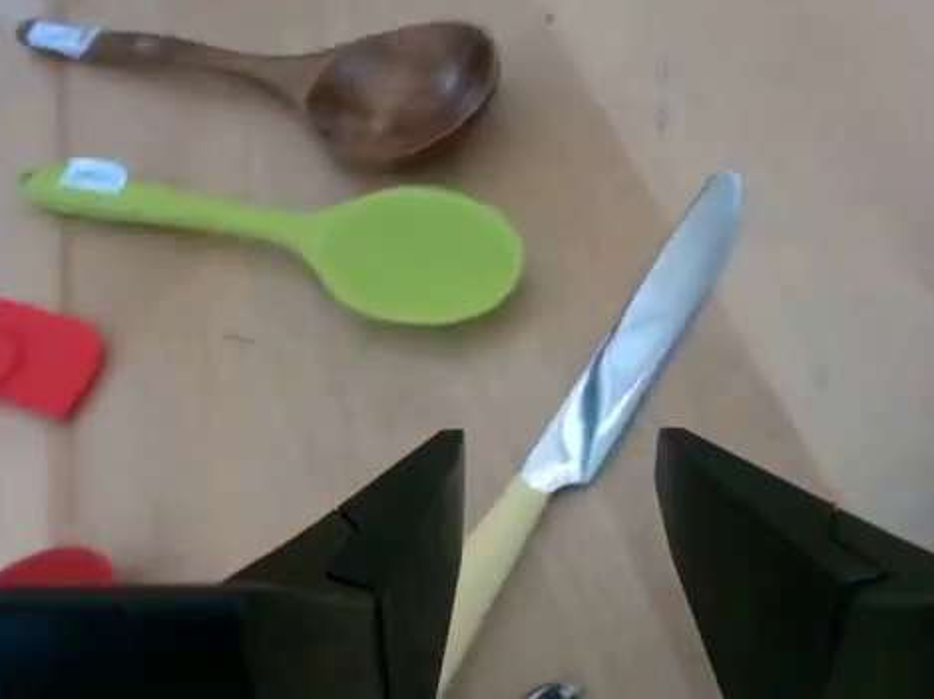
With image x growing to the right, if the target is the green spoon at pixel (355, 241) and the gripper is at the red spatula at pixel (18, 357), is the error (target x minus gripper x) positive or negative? positive
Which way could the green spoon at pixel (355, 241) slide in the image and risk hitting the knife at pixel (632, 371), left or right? right
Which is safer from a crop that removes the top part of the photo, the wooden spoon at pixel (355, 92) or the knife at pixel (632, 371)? the knife
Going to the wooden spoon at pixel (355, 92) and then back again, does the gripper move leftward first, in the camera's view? yes
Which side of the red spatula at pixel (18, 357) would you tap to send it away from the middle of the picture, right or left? right
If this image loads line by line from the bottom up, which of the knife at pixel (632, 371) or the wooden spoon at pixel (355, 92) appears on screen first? the knife
